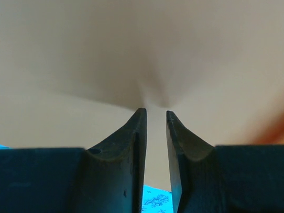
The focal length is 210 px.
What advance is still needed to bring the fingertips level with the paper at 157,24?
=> about 2.9 cm
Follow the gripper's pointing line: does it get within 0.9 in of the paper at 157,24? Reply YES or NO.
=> NO
